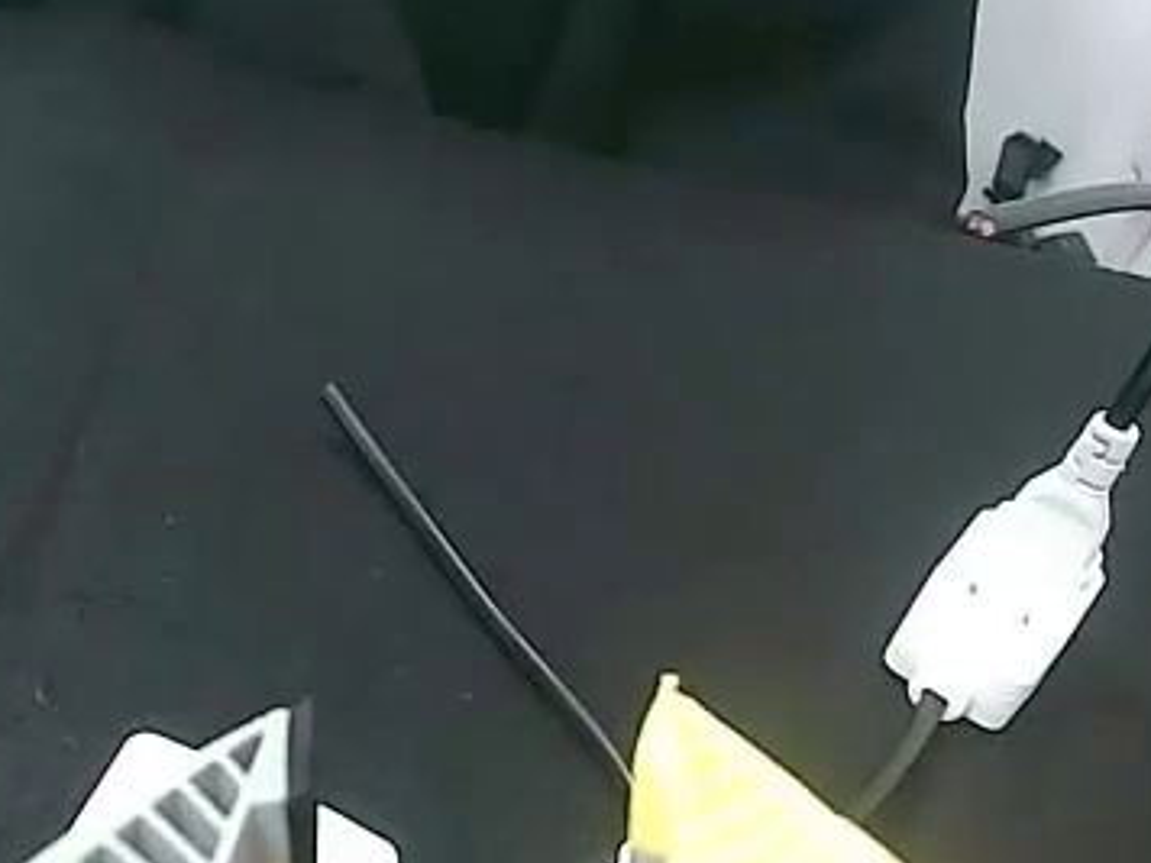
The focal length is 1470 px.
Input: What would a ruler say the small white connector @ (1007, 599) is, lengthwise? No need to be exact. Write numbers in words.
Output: six centimetres
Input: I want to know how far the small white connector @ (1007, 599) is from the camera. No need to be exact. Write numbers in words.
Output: thirty centimetres
